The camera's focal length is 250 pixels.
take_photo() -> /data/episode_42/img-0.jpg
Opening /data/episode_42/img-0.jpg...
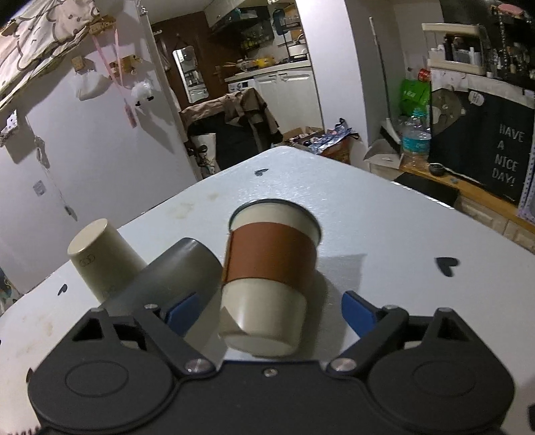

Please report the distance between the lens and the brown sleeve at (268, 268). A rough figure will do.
About 16 cm.

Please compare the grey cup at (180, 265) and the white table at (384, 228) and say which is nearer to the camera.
The grey cup is closer to the camera.

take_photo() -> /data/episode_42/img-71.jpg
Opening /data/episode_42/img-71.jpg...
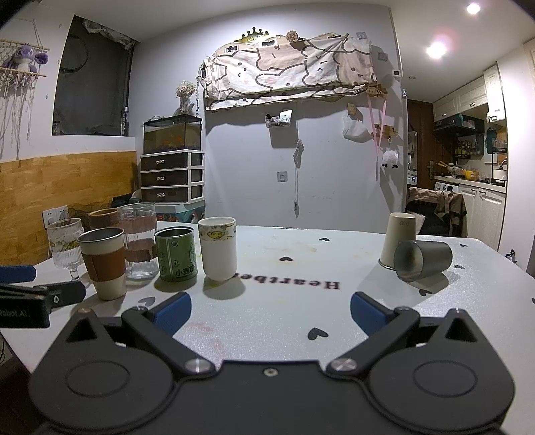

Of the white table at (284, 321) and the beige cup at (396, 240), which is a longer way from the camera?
The beige cup is deeper.

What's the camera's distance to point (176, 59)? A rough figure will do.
It's roughly 125 cm from the lens.

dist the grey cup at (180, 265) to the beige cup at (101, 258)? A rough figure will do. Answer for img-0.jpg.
It comes to 8 cm.

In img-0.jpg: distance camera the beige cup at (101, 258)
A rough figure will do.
18 cm, roughly.

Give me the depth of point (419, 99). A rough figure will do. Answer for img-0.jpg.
It's about 117 cm away.

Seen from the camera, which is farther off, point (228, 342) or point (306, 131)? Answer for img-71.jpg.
The more distant is point (306, 131).

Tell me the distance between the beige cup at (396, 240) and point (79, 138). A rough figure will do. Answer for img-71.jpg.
About 152 cm apart.

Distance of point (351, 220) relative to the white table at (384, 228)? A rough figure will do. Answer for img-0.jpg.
That's roughly 4 cm.

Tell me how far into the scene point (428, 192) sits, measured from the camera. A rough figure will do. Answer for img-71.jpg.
About 119 cm from the camera.

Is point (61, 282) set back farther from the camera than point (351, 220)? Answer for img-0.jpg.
yes

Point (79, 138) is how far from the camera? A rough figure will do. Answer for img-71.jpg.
Somewhere near 100 cm.

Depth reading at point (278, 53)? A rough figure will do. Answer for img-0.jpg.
220 cm from the camera.

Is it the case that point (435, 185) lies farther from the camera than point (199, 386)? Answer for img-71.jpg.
yes

